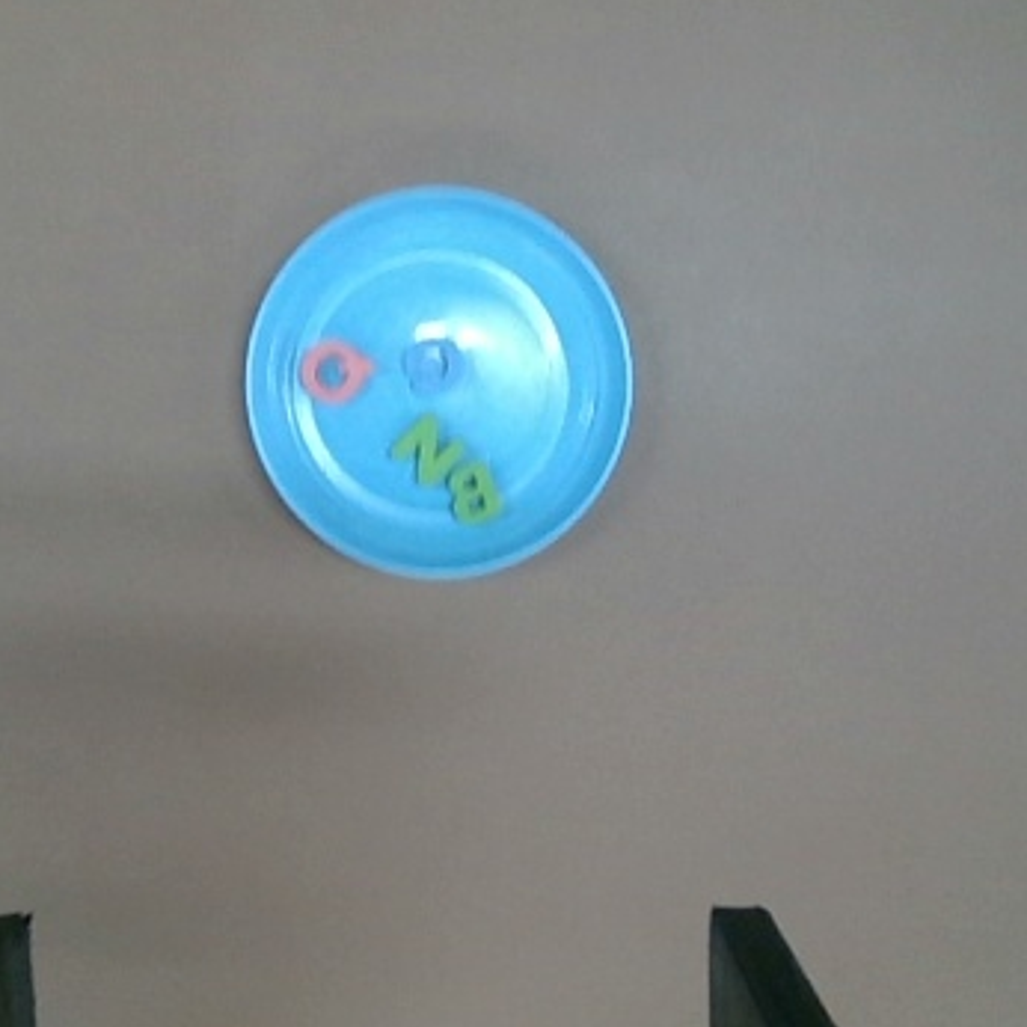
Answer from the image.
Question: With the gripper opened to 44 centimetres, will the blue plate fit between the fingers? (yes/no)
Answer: Yes

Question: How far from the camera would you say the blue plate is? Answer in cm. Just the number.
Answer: 60.2

